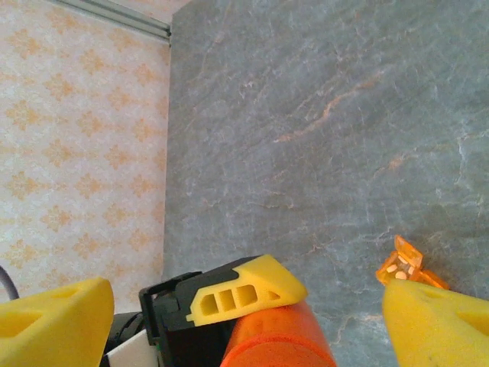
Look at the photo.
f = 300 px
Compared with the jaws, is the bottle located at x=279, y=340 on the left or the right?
right

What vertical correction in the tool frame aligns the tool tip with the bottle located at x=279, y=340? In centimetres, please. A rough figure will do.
down 3

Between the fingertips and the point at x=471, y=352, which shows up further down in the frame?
the point at x=471, y=352

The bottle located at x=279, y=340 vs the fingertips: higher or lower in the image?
lower

